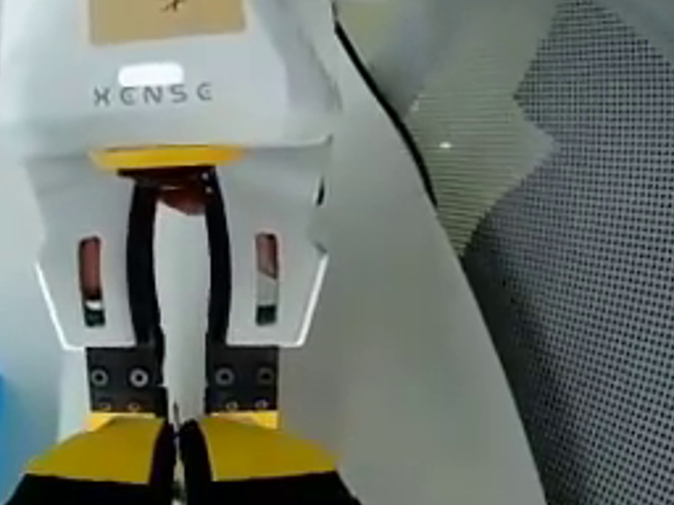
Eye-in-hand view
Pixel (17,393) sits 8.3 inches from the camera.
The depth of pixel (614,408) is 9.3 inches.
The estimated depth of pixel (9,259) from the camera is 9.8 inches.
